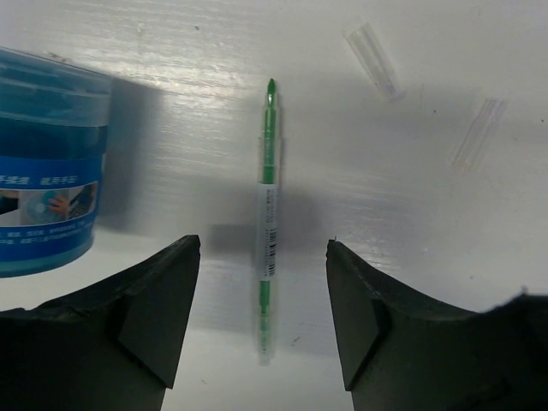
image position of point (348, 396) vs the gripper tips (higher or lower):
lower
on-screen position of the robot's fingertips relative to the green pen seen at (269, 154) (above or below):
below
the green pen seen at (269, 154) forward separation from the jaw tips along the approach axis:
1.4 inches
